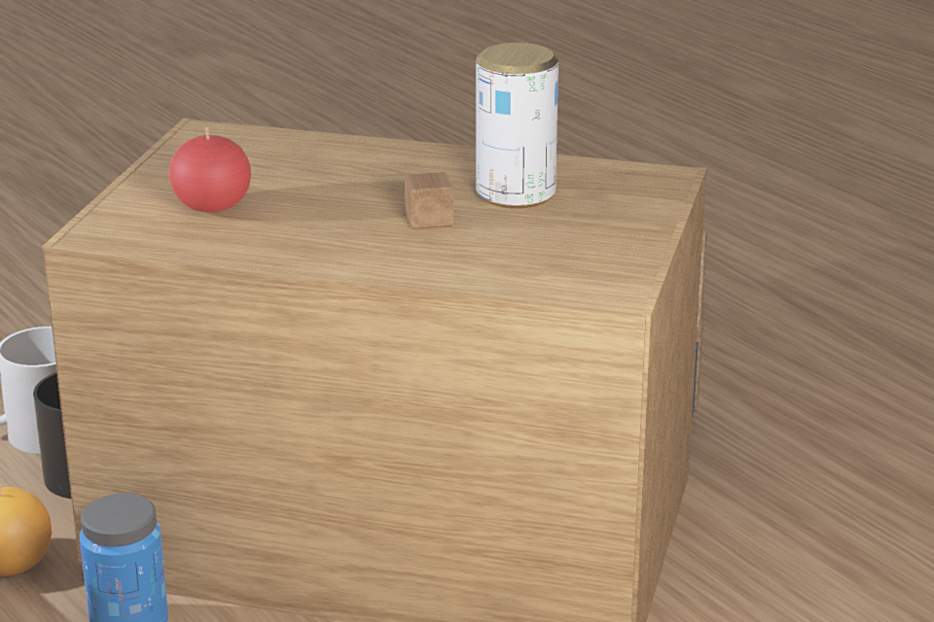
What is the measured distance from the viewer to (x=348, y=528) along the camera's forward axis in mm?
1499

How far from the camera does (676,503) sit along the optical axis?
1667 mm

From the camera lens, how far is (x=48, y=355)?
1824 millimetres

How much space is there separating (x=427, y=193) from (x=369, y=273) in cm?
9.8

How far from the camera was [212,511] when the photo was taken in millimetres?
1527

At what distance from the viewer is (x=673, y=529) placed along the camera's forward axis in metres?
1.665

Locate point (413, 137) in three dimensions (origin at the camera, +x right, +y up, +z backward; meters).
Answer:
(-0.071, 0.234, -2.513)

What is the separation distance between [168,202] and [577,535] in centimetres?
43.2

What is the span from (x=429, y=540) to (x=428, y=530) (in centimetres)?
1.0

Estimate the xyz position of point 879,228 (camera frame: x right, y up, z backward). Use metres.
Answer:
(0.496, 0.099, -2.244)

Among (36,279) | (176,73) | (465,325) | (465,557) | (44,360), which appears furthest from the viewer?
(176,73)

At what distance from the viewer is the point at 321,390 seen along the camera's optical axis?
1.447 meters

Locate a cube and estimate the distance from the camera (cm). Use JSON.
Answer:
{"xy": [429, 200], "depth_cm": 147.6}

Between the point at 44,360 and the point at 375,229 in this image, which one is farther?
the point at 44,360

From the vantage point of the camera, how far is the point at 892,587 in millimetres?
1584

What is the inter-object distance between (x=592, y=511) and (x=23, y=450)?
0.630m

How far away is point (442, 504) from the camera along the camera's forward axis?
1.465 m

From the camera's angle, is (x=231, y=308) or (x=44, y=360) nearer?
(x=231, y=308)
